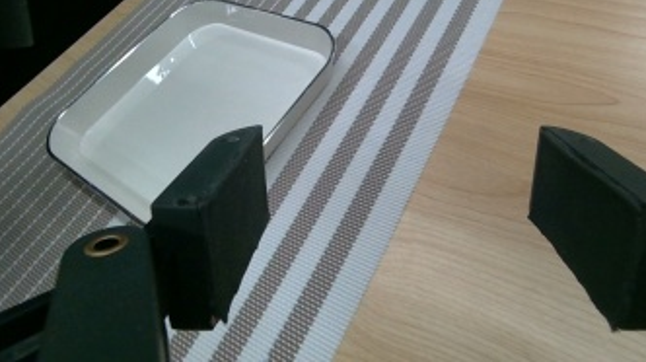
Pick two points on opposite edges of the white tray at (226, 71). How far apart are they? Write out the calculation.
True size ≈ 15.9 cm
Opposite edges: (101, 192), (291, 19)
Size in the image = √((291 − 101)² + (192 − 19)²) = 257 px
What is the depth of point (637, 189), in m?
0.072
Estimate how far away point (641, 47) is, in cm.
22.0
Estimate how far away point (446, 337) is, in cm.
16.2
